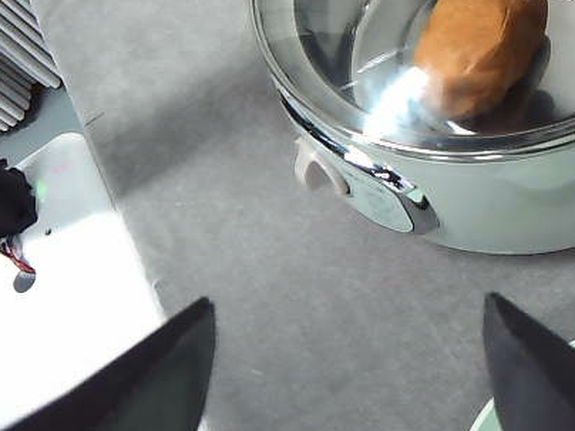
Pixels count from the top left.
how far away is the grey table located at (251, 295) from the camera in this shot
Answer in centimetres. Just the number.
42
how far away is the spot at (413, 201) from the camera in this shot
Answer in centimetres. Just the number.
30
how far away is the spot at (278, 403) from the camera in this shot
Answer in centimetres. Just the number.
39
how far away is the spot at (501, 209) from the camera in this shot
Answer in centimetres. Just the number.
29
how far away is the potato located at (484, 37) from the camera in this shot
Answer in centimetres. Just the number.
31
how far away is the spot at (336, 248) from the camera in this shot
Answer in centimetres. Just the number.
41
